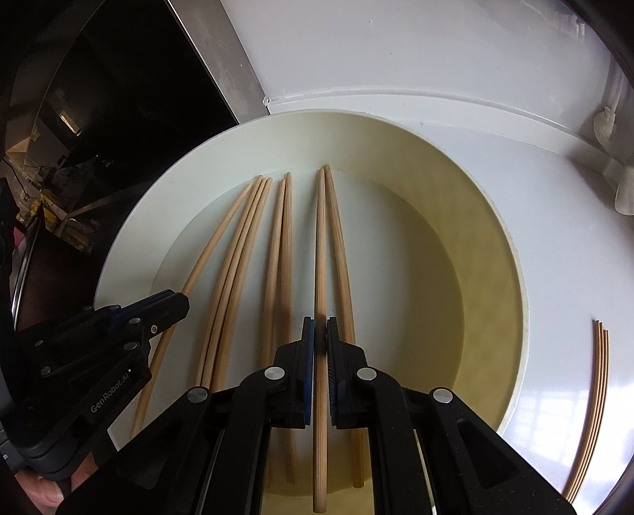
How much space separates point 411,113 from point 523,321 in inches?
10.31

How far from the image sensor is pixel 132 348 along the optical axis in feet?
0.268

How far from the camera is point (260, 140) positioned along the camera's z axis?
18.1 centimetres

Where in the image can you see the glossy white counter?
[554, 404]

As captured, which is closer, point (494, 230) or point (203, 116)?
point (494, 230)

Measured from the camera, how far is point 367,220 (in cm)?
17.1

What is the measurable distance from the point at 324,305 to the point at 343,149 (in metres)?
0.119

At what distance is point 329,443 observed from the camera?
0.378 feet

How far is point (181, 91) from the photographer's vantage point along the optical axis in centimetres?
16.8

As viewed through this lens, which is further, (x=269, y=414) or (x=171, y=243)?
(x=171, y=243)

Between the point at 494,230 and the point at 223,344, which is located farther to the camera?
the point at 223,344

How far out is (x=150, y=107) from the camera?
0.183 meters

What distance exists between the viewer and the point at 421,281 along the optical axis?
5.73 inches

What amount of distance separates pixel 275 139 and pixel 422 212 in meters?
0.130

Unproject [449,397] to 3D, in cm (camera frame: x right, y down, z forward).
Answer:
(4.2, 4.0, 6.1)

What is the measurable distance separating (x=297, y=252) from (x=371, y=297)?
6.1 centimetres

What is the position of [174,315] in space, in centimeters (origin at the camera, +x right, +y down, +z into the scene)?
(-9.1, 2.9, 13.5)

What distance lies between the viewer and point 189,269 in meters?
0.193
